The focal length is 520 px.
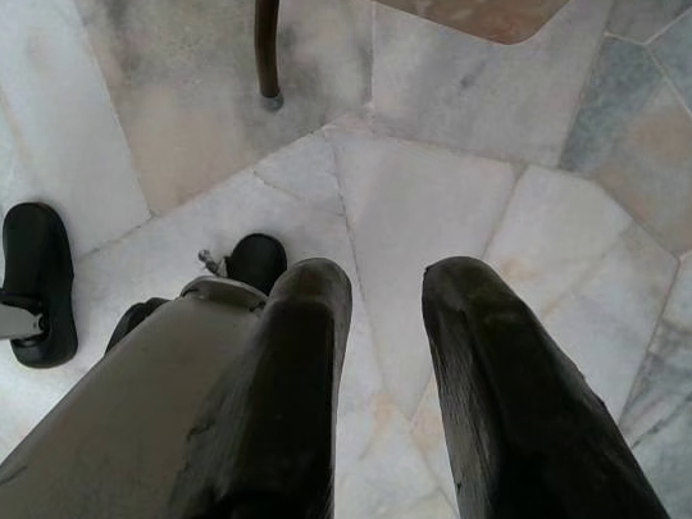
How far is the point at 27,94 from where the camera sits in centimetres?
63.0

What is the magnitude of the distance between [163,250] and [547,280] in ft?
1.623

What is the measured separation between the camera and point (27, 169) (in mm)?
639

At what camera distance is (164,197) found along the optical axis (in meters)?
0.644

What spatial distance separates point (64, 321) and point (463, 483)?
656mm

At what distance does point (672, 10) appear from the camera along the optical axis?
2.074ft

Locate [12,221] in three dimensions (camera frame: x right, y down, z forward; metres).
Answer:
(-0.399, -0.046, 0.622)

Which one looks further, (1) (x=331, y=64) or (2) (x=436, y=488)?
(2) (x=436, y=488)

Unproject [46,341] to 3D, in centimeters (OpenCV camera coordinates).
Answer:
(-34.8, 9.5, 60.9)

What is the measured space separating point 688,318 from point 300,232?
1.747ft

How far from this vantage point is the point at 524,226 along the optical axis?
663 millimetres

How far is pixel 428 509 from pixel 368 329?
26.6 centimetres

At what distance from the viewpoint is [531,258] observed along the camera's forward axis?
66.9 centimetres

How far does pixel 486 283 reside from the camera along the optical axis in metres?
0.084

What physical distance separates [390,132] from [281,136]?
13.5 cm

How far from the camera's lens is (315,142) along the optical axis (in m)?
0.639

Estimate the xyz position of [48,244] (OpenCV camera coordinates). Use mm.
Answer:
(-352, -18, 616)

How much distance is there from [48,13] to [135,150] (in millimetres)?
191

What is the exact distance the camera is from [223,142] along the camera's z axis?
2.095 feet
